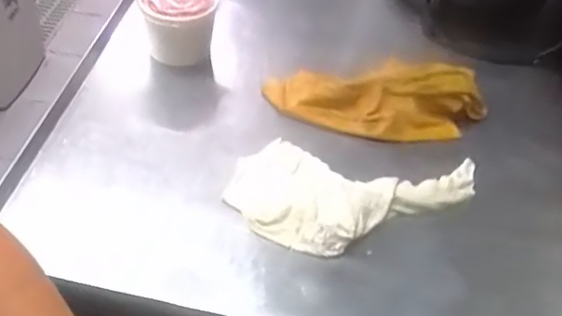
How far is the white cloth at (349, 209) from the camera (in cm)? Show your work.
Edges: (234, 171), (473, 195)
Actual size ≈ 26.8 cm
Size in the image = √((473 - 234)² + (195 - 171)²) = 240 px
Focal length ≈ 550 px
Depth = focal length · actual size / size in the image = 550 · 26.8 / 240 = 61.4 cm
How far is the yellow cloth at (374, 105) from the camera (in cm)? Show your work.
Edges: (264, 97), (483, 97)
Actual size ≈ 27.5 cm
Size in the image = 483 - 264 = 219 px
Depth = focal length · actual size / size in the image = 550 · 27.5 / 219 = 69.1 cm
